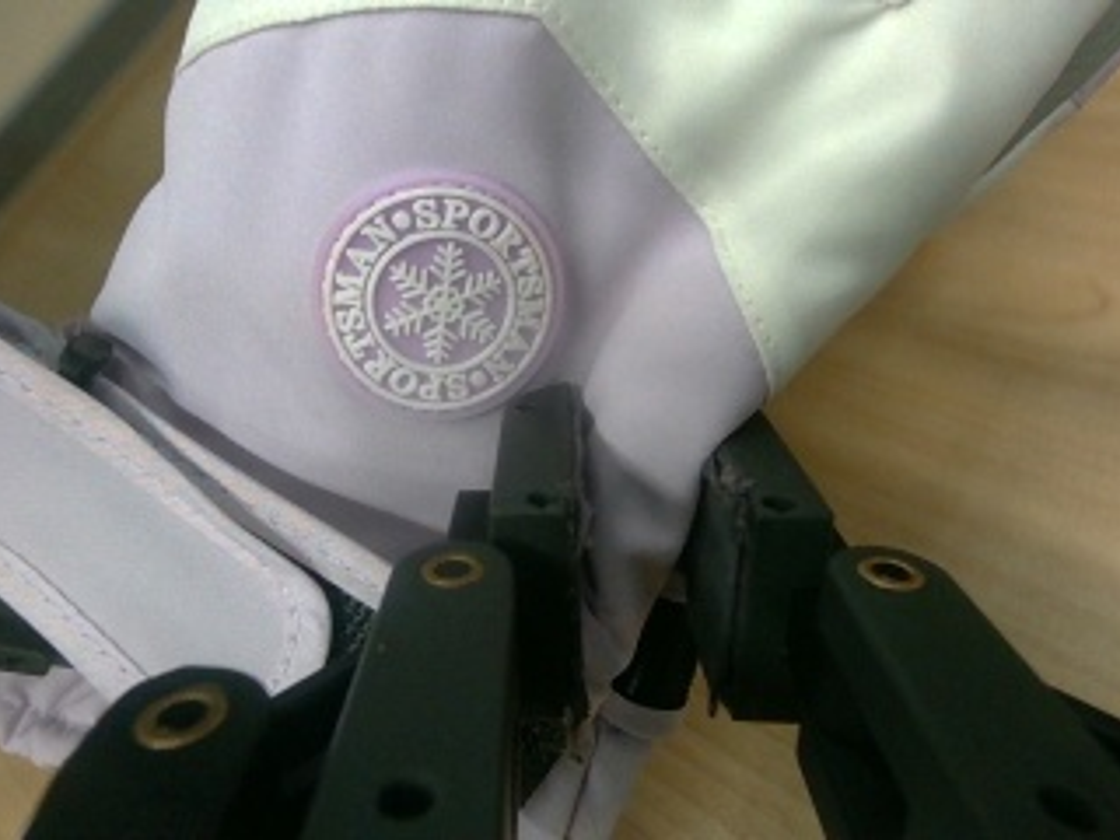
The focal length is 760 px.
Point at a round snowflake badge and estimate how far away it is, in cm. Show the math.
Location: (439, 295)
Edge pixels: (323, 297), (558, 297)
Span in pixels = 558 - 323 = 235 px
Actual span: about 2.6 cm
Distance from the camera = focal length * actual span / span in pixels = 760 * 2.6 / 235 = 8.4 cm
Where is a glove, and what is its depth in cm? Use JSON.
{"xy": [337, 194], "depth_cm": 7.9}
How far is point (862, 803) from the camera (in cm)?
6.5
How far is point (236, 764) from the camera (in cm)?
5.0
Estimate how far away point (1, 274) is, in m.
0.224
